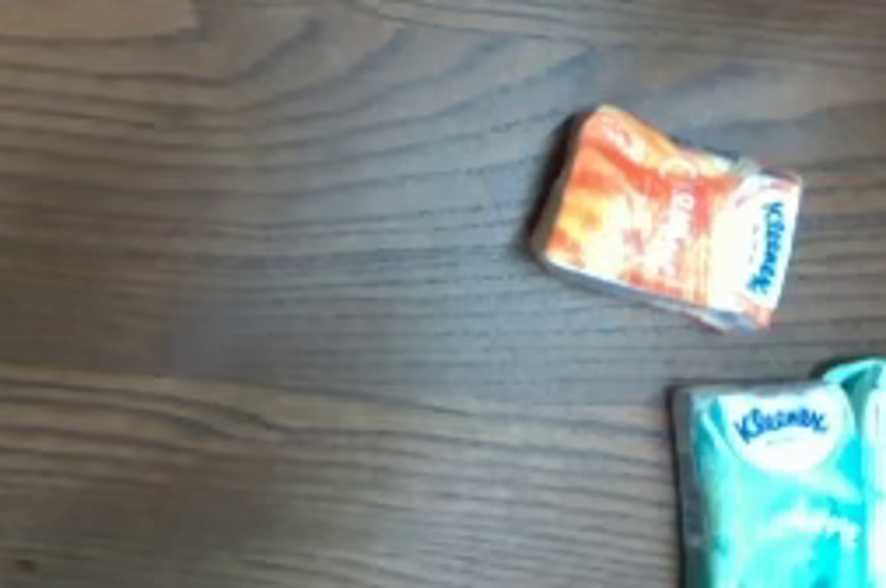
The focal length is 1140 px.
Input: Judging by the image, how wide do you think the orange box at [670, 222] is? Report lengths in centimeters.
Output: 4.9 cm
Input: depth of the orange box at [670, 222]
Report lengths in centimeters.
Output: 34.9 cm
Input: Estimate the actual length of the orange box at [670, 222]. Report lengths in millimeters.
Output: 75 mm
